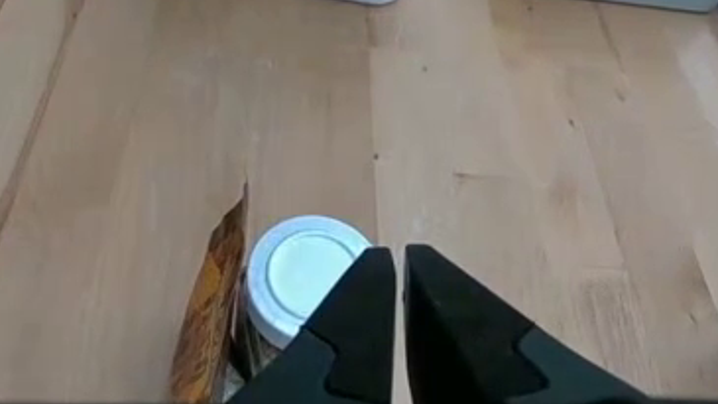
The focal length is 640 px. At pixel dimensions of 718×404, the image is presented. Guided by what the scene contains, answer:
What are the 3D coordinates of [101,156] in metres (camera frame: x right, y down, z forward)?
(-0.139, -0.025, 0.337)

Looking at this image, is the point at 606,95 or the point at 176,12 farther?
the point at 606,95

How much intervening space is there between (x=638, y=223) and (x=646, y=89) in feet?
0.396

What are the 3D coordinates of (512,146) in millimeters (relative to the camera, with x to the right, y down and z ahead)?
(95, -35, 397)

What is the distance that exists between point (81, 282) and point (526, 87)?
0.299 metres

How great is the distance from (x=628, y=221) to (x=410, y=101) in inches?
5.83

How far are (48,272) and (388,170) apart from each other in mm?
186

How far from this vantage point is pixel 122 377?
278 millimetres

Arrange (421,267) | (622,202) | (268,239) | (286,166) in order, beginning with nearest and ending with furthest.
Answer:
(421,267)
(268,239)
(286,166)
(622,202)

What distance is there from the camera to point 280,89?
0.387m

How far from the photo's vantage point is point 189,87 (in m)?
0.374

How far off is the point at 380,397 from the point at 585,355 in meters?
0.293

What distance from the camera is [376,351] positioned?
7.0 centimetres

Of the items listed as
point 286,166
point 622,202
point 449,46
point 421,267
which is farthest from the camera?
point 449,46

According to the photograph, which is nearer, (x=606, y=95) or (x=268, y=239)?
(x=268, y=239)

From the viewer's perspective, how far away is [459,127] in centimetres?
39.8

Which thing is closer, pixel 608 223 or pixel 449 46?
pixel 608 223

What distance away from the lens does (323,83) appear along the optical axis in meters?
0.397

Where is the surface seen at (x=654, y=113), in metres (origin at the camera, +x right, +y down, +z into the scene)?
(0.201, -0.061, 0.438)

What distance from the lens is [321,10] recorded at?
1.425 ft

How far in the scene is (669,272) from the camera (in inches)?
14.40

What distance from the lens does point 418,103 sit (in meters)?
0.402

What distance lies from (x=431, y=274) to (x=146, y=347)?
0.228 metres
